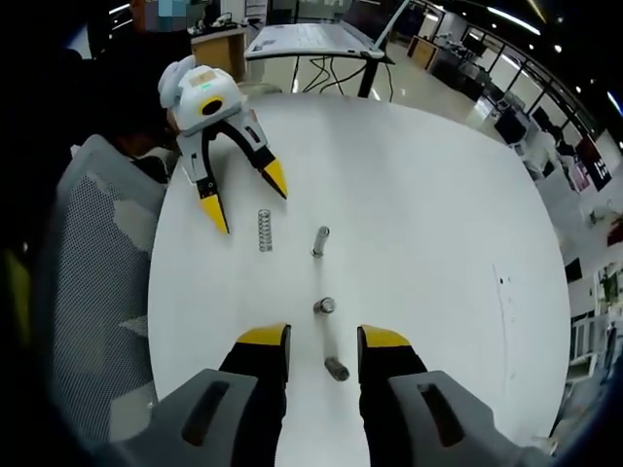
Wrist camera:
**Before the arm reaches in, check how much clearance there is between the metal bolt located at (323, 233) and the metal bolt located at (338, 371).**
4.6 inches.

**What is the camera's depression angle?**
65 deg.

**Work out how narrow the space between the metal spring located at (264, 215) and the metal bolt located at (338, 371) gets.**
5.7 inches.

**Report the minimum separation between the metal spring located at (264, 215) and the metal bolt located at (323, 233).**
2.0 inches.

